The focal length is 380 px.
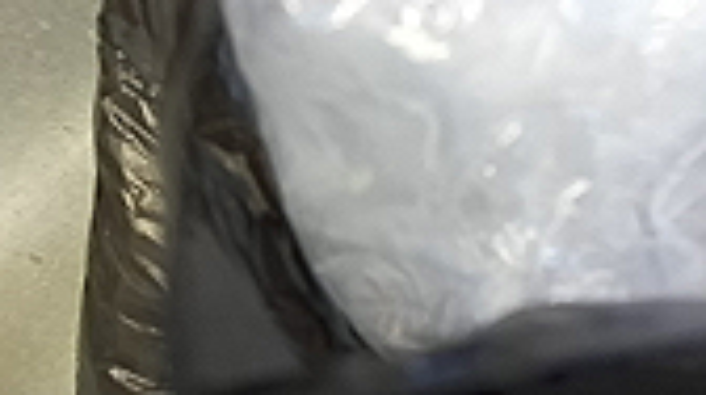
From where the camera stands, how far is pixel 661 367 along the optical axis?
9.9 cm

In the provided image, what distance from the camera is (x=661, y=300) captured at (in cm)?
14.1

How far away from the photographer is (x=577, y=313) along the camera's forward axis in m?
0.138

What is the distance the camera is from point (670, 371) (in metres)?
0.097

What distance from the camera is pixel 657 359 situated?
0.103 metres

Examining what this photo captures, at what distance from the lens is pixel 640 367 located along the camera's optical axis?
0.097 metres

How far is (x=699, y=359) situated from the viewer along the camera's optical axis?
0.325 feet

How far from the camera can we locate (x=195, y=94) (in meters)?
0.117

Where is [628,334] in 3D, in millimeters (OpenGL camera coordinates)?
(87, -43, -120)

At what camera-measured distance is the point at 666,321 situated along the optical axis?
5.06 inches
